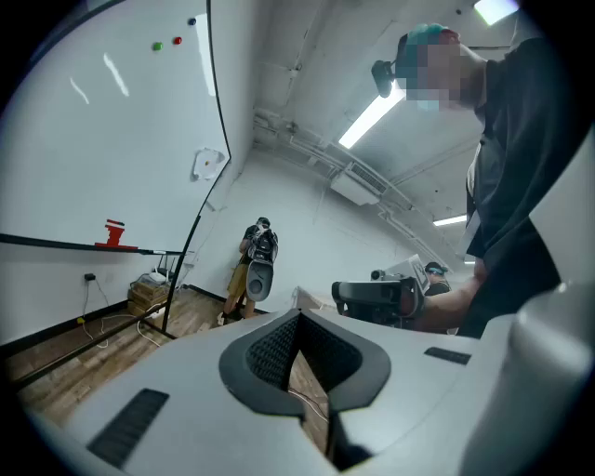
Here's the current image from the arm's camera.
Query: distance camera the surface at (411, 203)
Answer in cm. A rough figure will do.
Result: 246
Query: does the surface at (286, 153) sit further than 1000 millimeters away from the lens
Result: yes
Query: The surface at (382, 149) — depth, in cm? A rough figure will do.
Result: 185
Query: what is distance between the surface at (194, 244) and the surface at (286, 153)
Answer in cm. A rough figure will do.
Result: 250
